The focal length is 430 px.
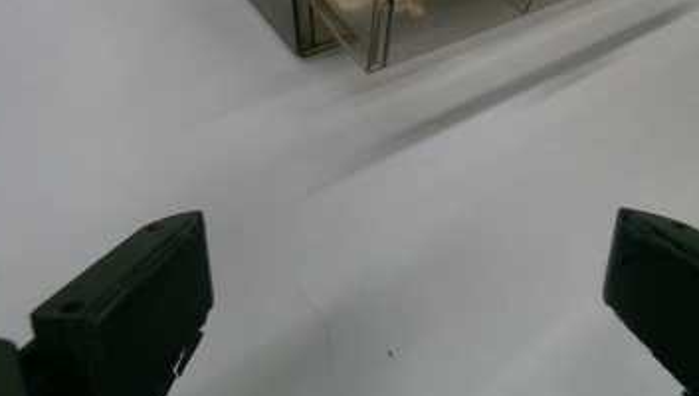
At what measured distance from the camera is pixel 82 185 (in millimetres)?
171

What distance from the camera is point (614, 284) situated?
86 mm

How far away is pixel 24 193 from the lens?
16.9 centimetres

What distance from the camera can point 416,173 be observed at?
177 mm

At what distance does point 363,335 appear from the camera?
13.9 centimetres

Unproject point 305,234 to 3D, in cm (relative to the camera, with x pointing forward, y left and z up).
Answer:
(16.0, 1.6, -1.4)

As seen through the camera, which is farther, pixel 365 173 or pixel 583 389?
pixel 365 173

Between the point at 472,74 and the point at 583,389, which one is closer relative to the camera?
the point at 583,389

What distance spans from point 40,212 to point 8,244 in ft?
0.048

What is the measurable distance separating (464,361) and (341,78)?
13.8 centimetres

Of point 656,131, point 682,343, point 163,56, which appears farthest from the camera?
point 163,56

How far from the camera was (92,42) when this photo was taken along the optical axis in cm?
22.1

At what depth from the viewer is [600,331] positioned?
0.140m

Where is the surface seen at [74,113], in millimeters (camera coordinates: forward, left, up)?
(193, 121, 37)

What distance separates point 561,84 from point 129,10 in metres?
0.231

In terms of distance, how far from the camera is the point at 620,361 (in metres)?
0.135

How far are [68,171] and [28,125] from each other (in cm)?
3.5

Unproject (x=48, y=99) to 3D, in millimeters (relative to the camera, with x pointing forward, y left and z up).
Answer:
(197, 136, 44)

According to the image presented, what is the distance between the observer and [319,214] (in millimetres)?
165

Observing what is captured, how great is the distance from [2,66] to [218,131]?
11.6 cm

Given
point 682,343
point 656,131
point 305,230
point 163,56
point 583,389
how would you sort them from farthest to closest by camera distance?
point 163,56
point 656,131
point 305,230
point 583,389
point 682,343

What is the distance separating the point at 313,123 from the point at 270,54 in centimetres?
5.3

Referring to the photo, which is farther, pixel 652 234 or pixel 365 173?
pixel 365 173
